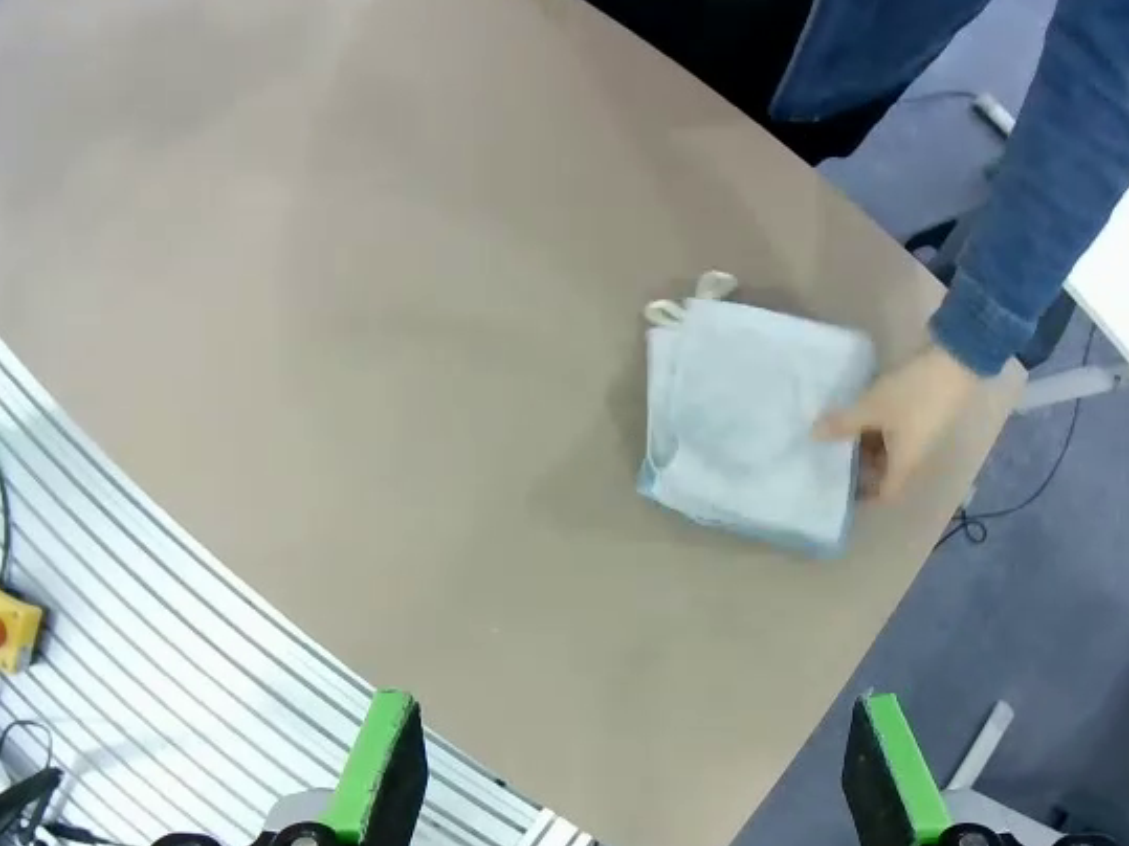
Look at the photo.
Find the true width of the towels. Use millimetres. approx. 171 mm
